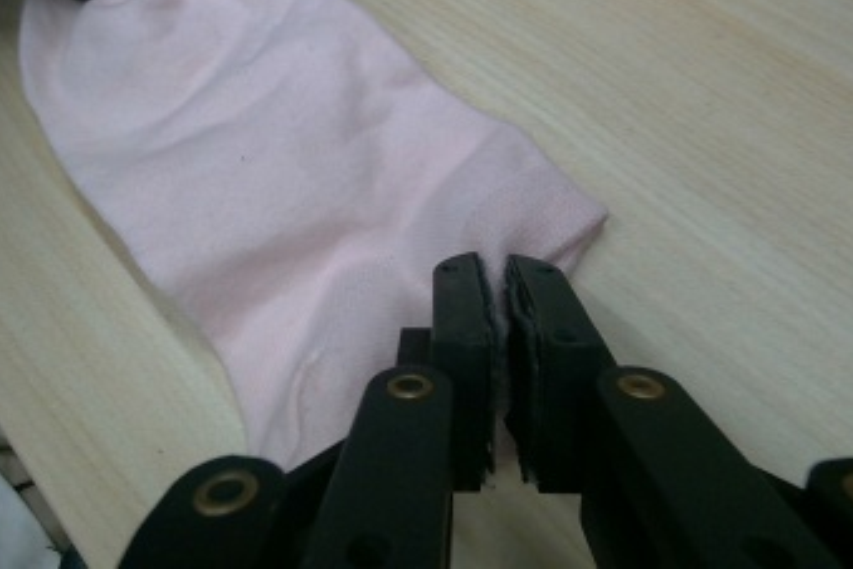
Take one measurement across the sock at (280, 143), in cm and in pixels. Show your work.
Physical span ≈ 8.0 cm
Edges: (131, 255), (403, 52)
Apparent span = √((403 - 131)² + (255 - 52)²) = 339 px
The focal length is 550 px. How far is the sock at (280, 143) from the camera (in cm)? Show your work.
Depth = focal length · physical span / apparent span = 550 · 8.0 / 339 = 13.0 cm
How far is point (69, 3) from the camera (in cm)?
15.6
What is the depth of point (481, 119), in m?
0.128
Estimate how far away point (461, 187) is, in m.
0.107
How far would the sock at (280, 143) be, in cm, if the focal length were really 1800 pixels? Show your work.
Depth = focal length · physical span / apparent span = 1800 · 8.0 / 339 = 42.5 cm
